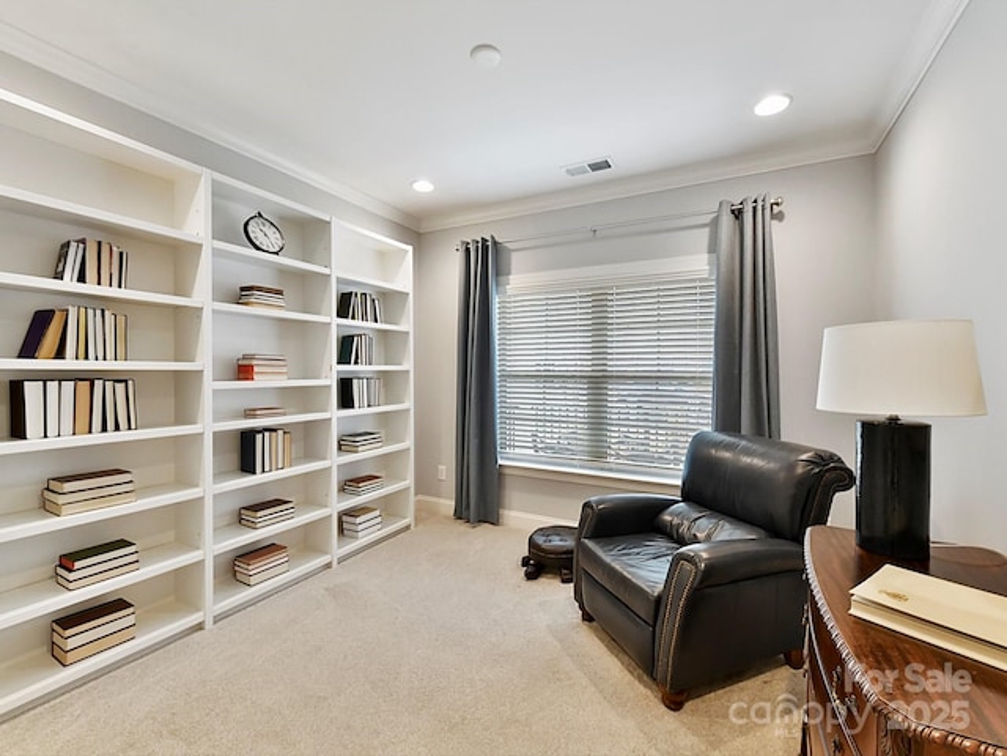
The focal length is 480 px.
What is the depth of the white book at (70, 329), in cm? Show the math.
Edges: (74, 305), (68, 360)
True size ≈ 22.7 cm
Size in the image = √((74 - 68)² + (360 - 305)²) = 55 px
Distance = focal length · true size / size in the image = 480 · 22.7 / 55 = 198.1 cm
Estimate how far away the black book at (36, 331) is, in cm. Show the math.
Edges: (46, 309), (25, 359)
True size ≈ 22.0 cm
Size in the image = √((46 - 25)² + (359 - 309)²) = 54 px
Distance = focal length · true size / size in the image = 480 · 22.0 / 54 = 195.6 cm
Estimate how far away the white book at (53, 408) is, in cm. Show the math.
Edges: (52, 380), (52, 437)
True size ≈ 23.1 cm
Size in the image = 437 - 380 = 57 px
Distance = focal length · true size / size in the image = 480 · 23.1 / 57 = 194.5 cm
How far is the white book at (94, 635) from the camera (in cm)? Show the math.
Edges: (54, 642), (135, 622)
True size ≈ 35.6 cm
Size in the image = √((135 - 54)² + (642 - 622)²) = 83 px
Distance = focal length · true size / size in the image = 480 · 35.6 / 83 = 205.9 cm
